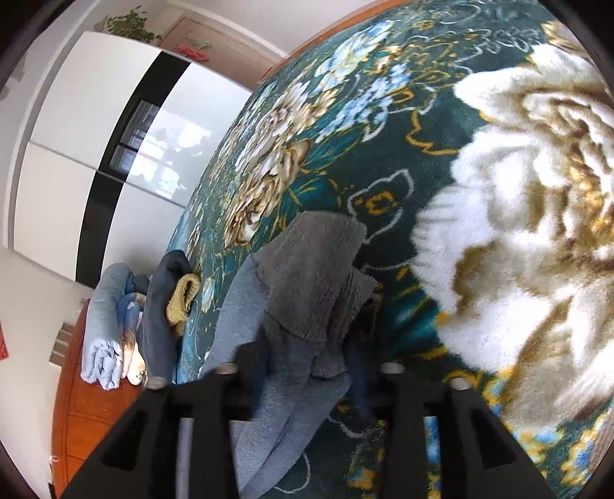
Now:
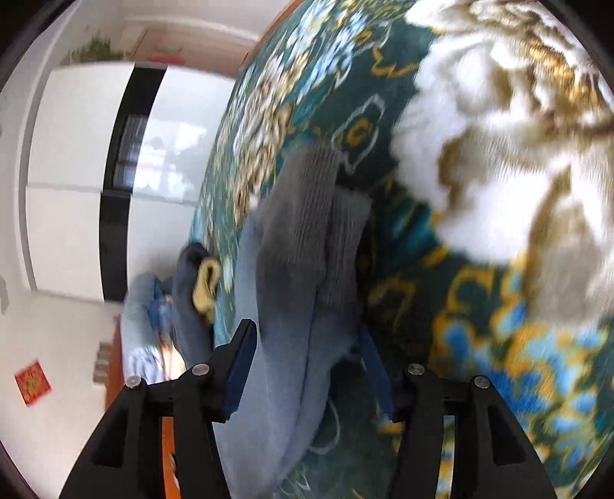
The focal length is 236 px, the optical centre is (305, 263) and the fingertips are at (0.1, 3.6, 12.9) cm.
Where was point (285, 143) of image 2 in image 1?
[295, 183]
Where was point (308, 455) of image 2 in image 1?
[273, 491]
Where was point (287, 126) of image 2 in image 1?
[300, 165]
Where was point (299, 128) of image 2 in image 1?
[314, 172]
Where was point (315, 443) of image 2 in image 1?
[282, 486]
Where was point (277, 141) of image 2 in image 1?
[287, 177]
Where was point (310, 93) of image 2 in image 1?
[333, 136]
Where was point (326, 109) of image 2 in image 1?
[348, 162]
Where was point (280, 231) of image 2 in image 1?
[288, 296]
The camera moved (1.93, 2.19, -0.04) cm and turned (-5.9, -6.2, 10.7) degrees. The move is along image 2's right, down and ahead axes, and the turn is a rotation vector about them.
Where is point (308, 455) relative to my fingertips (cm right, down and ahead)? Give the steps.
In image 1: (273, 491)
Lens distortion: too large to triangulate
Depth by eye ~ 14.1 cm
Right of the camera ~ 0.2 cm
Down from the camera ~ 15.2 cm
Offset = (right, down, depth) - fingertips = (0.2, 15.2, 14.1) - (0.1, 3.6, 12.9) = (0.1, 11.6, 1.2) cm
Between the fingers? no
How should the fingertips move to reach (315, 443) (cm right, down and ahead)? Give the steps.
In image 1: (282, 486)
Lens distortion: too large to triangulate
Depth by eye ~ 13.6 cm
Right of the camera ~ 0.7 cm
Down from the camera ~ 13.3 cm
Offset = (right, down, depth) - fingertips = (0.7, 13.3, 13.6) - (0.1, 3.6, 12.9) = (0.6, 9.7, 0.7) cm
Between the fingers? no
